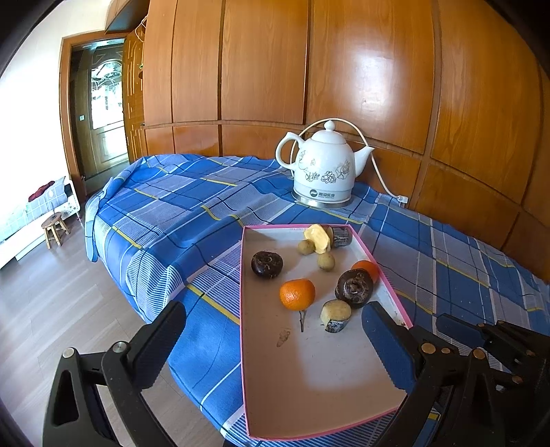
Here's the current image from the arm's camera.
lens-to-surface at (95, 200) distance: 49.9 centimetres
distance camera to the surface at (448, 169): 41.5 centimetres
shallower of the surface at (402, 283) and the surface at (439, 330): the surface at (439, 330)
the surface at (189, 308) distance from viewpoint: 24.9 centimetres
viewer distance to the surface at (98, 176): 276.2 centimetres
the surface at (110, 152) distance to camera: 289.5 centimetres
